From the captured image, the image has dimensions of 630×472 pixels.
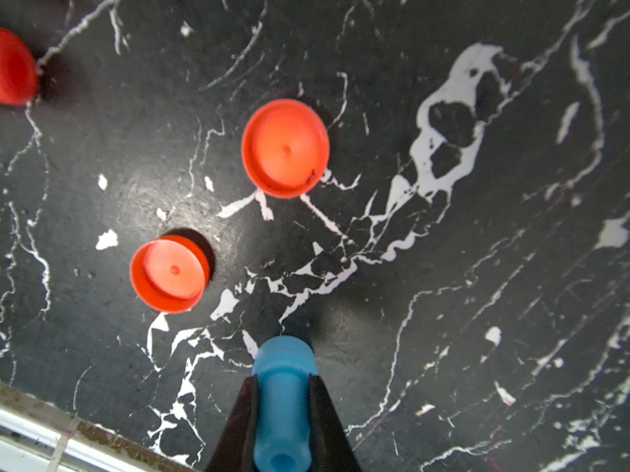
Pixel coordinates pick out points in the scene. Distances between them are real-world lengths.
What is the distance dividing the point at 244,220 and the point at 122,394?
0.336 ft

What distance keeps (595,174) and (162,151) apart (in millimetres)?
150

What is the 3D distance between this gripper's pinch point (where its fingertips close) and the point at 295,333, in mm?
22

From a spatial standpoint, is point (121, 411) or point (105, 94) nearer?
point (105, 94)

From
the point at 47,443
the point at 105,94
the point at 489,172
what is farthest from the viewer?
the point at 47,443

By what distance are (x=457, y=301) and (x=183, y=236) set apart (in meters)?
0.11

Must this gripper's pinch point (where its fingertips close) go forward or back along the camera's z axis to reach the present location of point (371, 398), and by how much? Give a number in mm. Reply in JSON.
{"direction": "forward", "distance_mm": 32}

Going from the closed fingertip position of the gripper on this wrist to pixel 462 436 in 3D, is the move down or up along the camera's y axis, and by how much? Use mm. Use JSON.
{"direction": "down", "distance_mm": 42}

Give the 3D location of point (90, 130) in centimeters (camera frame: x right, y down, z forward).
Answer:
(-7.5, -3.3, 8.0)

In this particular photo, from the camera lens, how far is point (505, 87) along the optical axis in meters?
0.09

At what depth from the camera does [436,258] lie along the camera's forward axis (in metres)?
0.11

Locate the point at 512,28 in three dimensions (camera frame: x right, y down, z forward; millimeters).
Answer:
(58, -58, 86)

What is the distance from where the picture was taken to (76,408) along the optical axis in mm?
116

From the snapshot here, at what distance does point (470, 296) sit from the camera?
0.11m

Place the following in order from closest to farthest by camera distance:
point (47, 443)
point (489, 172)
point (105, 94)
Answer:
point (105, 94)
point (489, 172)
point (47, 443)

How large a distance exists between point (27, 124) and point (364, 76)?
110 millimetres

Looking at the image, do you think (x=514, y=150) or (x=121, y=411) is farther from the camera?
(x=121, y=411)

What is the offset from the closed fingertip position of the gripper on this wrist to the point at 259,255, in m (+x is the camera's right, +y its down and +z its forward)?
(-0.012, -0.045, 0.005)

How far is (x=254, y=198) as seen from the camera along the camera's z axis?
9.3cm

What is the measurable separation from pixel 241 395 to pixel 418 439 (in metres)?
0.10

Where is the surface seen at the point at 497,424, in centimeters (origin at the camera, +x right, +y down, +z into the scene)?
(8.8, 8.6, 13.8)

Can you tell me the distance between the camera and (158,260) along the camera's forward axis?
0.09 meters

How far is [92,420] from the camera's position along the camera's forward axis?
0.12m

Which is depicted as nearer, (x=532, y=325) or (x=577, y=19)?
(x=577, y=19)

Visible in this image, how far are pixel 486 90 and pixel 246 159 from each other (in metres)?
0.08

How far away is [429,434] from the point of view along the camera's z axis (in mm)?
138

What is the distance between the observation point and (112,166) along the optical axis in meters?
0.08
